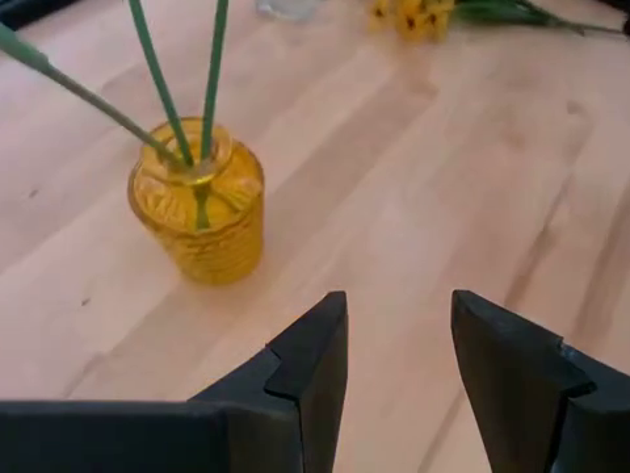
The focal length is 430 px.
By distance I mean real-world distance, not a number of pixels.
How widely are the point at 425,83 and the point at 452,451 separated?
32.4 centimetres

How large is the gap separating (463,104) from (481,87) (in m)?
0.035

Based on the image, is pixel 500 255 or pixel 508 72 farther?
pixel 508 72

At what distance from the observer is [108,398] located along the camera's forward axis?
0.832 ft

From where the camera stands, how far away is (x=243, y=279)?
29.3 centimetres

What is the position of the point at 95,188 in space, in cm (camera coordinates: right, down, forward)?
(-16.1, -3.5, 33.0)

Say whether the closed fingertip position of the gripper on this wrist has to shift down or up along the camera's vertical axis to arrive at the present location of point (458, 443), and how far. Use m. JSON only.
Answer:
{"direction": "down", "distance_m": 0.102}

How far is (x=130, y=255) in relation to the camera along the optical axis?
0.302 m

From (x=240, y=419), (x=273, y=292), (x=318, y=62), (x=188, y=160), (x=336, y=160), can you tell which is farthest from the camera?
(x=318, y=62)

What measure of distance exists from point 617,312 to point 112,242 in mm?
361

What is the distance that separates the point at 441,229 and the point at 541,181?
0.108 meters

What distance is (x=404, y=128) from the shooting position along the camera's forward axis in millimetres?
374

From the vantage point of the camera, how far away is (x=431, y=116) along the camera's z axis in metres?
0.383

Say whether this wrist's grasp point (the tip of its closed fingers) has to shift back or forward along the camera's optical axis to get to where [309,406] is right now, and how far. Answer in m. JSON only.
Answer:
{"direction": "back", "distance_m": 0.042}

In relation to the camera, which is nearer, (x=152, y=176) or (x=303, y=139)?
(x=152, y=176)

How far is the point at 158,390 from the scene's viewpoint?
0.256 metres

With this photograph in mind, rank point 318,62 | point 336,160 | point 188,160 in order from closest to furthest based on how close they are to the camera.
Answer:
point 188,160 → point 336,160 → point 318,62

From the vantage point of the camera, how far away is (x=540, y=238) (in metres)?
0.316

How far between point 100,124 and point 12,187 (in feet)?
0.259

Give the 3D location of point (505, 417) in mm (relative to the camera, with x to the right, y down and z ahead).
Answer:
(34, 32, 72)

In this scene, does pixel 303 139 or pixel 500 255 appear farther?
pixel 303 139

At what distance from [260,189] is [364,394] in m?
0.137

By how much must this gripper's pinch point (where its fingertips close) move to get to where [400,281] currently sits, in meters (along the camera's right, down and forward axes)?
(0.040, 0.012, 0.188)

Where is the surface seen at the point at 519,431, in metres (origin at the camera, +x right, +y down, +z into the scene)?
(0.034, 0.032, 0.067)

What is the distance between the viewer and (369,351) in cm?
26.9

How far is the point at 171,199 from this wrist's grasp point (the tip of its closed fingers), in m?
0.155

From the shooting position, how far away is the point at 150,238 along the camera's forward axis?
1.013 ft
